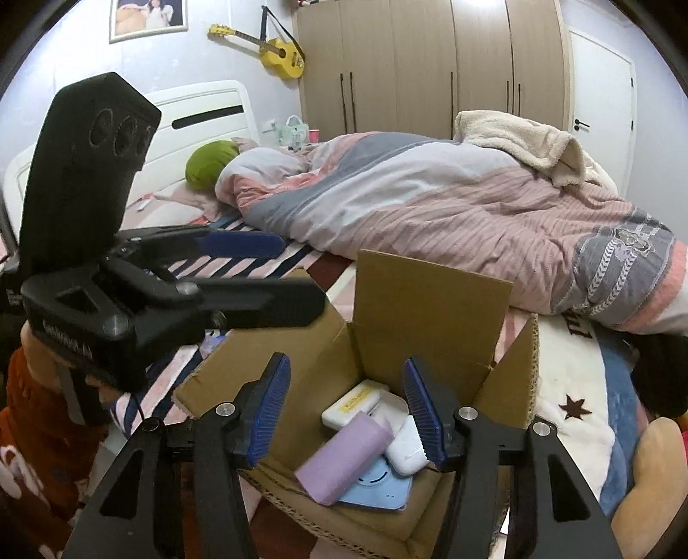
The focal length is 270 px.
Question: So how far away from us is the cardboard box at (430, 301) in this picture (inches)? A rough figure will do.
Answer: Looks like 8 in.

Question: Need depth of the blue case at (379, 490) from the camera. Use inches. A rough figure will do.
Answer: 7 in.

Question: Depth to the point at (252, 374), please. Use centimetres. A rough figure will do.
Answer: I'd say 18 cm.

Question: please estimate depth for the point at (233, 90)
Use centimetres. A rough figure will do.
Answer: 115 cm or so.

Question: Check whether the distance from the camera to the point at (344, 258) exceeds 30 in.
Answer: nope

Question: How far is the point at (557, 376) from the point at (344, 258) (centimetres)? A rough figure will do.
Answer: Around 45 cm.

